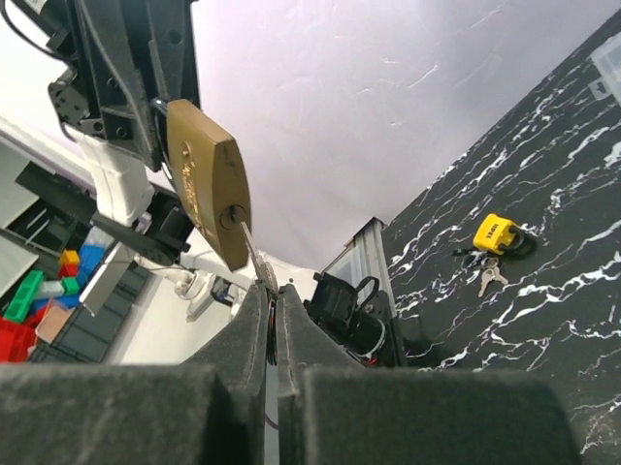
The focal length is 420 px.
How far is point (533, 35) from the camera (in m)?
0.680
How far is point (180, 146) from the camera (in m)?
0.194
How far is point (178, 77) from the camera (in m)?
0.238
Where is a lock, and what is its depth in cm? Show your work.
Location: (206, 184)
Edges: (191, 104), (233, 270)
Size in the image = √((233 - 191)² + (270 - 104)²) = 171 px
Physical size ≈ 7.8 cm
Distance from the camera = focal length × physical size / size in the image = 420 × 7.8 / 171 = 19.2 cm
